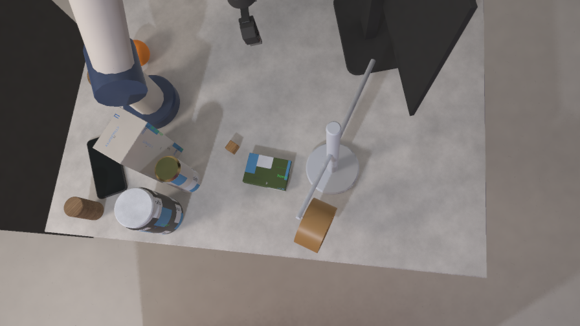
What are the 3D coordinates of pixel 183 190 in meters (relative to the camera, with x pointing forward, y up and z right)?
(0.851, -0.060, -0.231)

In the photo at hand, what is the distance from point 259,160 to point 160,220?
24.1cm

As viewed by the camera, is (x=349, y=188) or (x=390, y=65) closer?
(x=349, y=188)

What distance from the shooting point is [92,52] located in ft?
2.188

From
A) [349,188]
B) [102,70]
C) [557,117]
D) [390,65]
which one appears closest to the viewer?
[102,70]

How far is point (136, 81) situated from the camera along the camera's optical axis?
73.9 cm

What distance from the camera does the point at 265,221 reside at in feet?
2.800

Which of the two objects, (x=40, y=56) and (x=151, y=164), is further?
(x=40, y=56)

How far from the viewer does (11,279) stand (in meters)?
1.575

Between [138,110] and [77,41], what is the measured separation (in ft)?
2.406

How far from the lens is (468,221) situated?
2.666 ft

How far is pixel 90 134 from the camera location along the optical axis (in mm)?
943

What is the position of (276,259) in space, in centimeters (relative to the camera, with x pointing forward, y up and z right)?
(149.2, -36.8, -5.0)

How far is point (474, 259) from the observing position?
0.794 meters

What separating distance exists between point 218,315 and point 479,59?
1209 millimetres

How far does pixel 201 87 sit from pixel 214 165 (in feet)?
0.652

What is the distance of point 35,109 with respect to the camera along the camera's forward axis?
1230 millimetres

